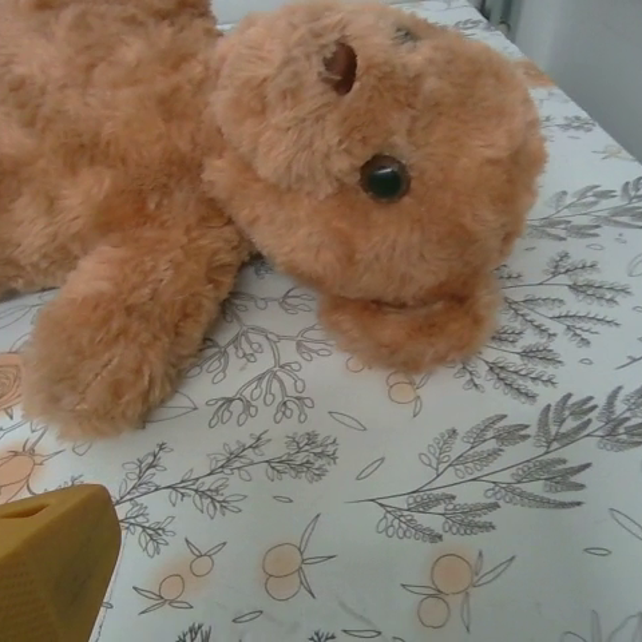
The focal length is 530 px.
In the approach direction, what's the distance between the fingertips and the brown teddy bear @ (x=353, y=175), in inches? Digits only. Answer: 3.5
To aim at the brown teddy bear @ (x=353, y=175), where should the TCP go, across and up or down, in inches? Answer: left: 0.3; up: 1.6
